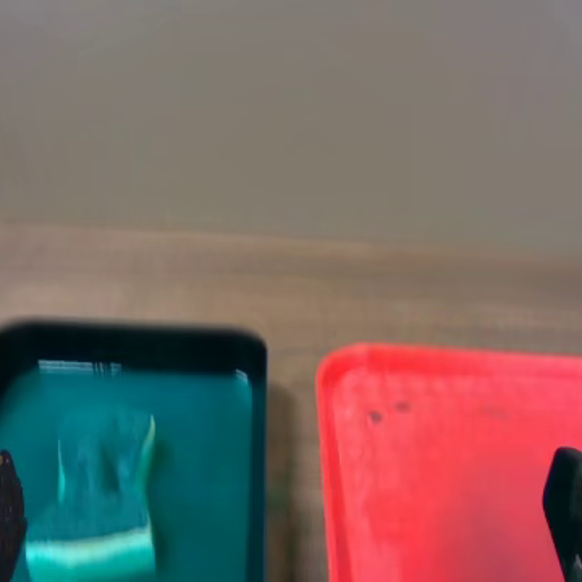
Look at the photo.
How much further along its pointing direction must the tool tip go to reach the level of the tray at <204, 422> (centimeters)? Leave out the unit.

20.1

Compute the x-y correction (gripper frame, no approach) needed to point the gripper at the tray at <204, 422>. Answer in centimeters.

left by 5.3 / down by 15.6

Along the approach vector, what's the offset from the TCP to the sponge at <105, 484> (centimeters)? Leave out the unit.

12.8

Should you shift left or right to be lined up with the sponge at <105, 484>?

left

